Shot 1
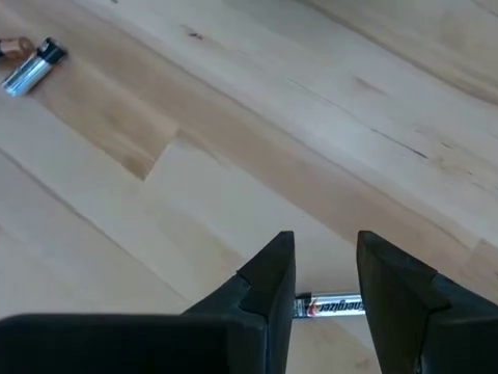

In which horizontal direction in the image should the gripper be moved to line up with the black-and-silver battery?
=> left
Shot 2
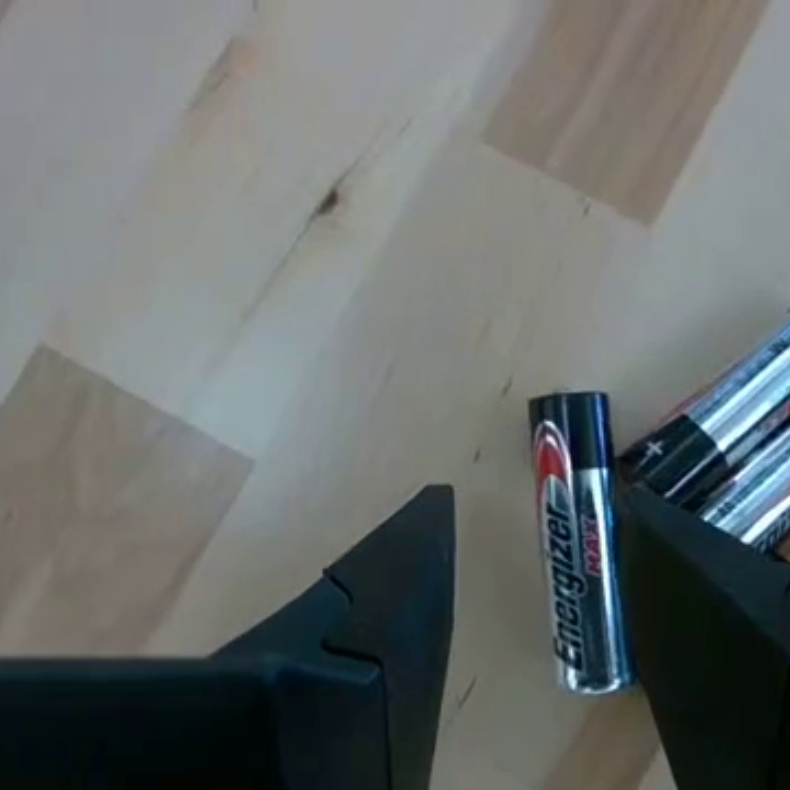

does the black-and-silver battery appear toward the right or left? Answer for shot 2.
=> right
